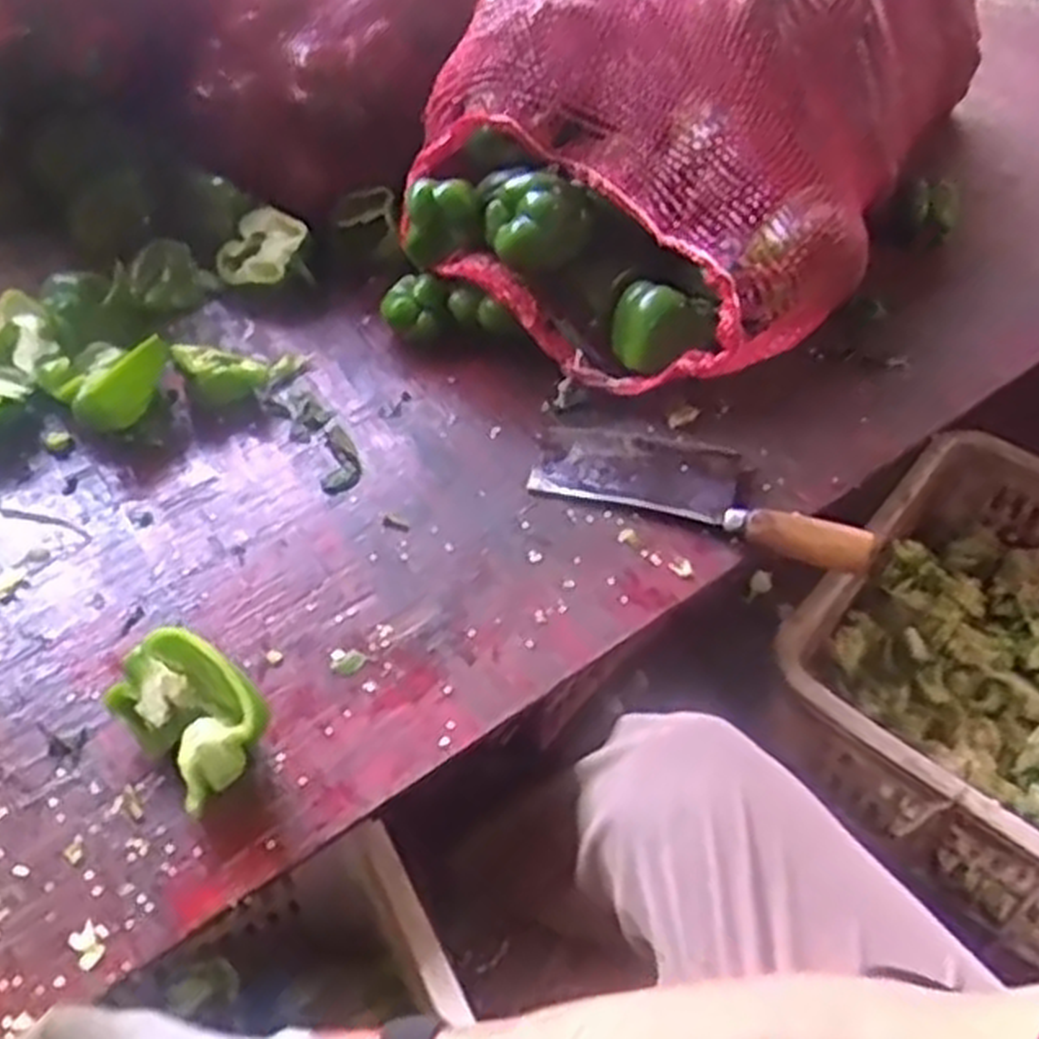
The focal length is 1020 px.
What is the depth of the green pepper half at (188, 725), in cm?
58.9
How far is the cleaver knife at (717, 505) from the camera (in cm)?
76.3
